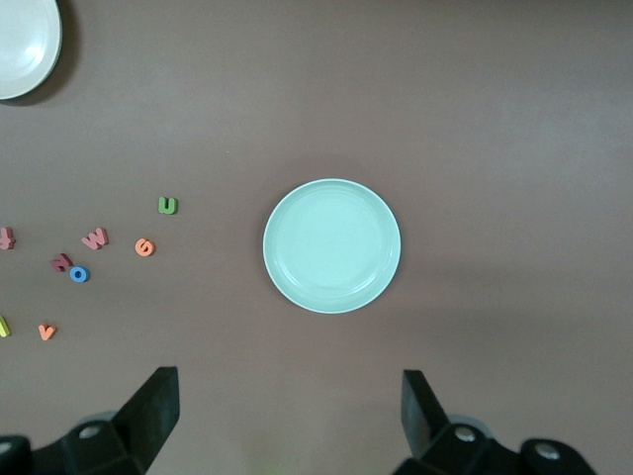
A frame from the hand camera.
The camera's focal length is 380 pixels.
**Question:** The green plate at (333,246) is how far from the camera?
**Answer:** 22.5 inches

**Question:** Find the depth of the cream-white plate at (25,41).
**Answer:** 20.4 inches

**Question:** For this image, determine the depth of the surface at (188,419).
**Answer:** 25.0 inches

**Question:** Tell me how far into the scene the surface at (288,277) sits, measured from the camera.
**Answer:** 22.7 inches

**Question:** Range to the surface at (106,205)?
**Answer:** 22.4 inches

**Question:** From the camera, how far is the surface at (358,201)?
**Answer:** 21.8 inches

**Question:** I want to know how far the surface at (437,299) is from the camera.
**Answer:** 23.3 inches

